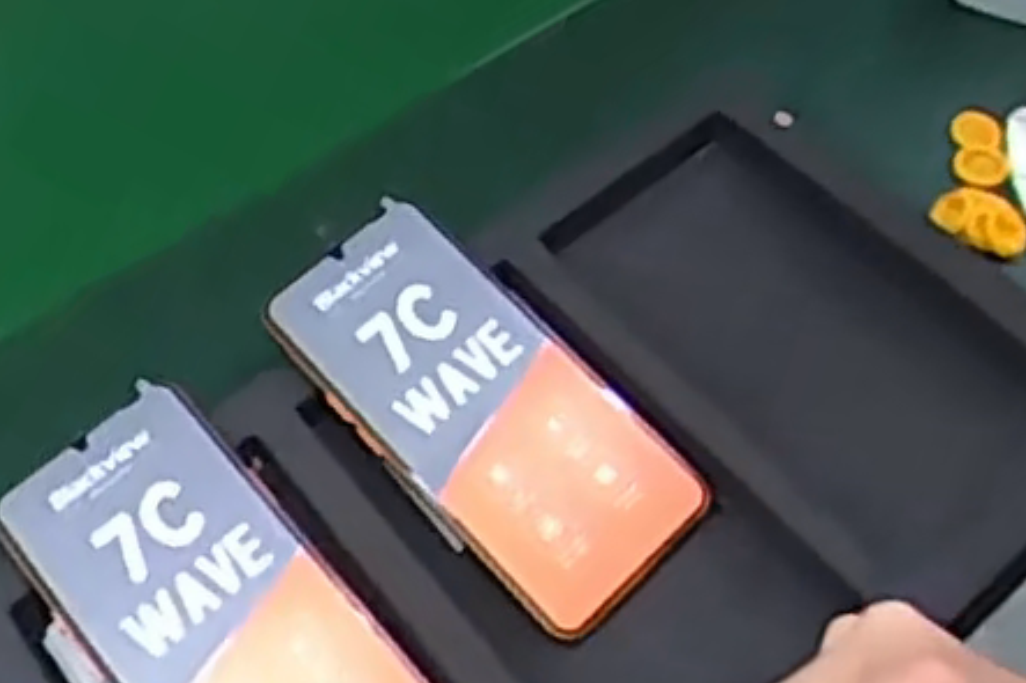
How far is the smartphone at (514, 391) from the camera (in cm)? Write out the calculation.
Edges: (310, 268), (640, 583)
Real span parallel to the image plane: about 16.5 cm
Span in pixels = sqrt((640 - 310)^2 + (583 - 268)^2) = 456 px
Focal length: about 1400 px
Distance from the camera = focal length * real span / span in pixels = 1400 * 16.5 / 456 = 50.7 cm
